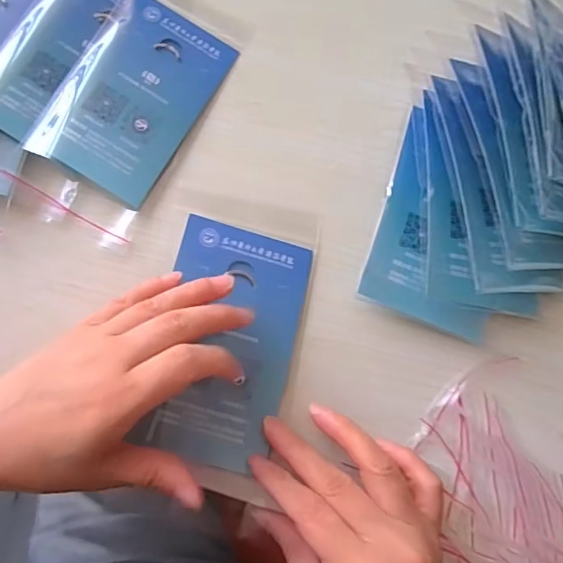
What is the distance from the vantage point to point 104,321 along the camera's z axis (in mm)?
246

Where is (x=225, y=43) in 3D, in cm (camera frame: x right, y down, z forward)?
(-4.0, -16.7, 33.1)

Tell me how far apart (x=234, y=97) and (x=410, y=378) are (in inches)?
8.31

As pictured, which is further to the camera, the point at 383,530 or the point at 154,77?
the point at 154,77

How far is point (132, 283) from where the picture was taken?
27.6 centimetres

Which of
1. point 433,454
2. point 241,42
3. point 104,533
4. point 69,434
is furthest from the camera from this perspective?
point 104,533

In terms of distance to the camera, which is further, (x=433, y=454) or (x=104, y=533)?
(x=104, y=533)

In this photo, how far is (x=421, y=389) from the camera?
0.310 m

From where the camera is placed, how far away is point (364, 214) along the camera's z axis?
0.324 m

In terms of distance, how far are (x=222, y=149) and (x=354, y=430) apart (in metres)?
0.186

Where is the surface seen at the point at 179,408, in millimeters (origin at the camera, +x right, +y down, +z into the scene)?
(-60, 71, 277)

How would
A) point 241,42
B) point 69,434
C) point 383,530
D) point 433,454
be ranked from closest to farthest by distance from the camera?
1. point 69,434
2. point 383,530
3. point 433,454
4. point 241,42

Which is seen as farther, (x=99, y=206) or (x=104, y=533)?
(x=104, y=533)

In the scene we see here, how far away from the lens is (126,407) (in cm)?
21.5

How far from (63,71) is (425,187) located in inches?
9.39

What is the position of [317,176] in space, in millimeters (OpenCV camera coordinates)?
(21, -70, 327)

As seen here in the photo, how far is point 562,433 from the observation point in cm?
31.9

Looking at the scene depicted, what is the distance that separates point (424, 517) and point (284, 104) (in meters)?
0.256

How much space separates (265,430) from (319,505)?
0.157 ft

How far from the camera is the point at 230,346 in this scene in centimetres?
28.6

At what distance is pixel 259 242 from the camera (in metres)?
0.305

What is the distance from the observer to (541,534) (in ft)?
0.982

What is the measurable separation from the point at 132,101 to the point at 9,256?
4.97 inches
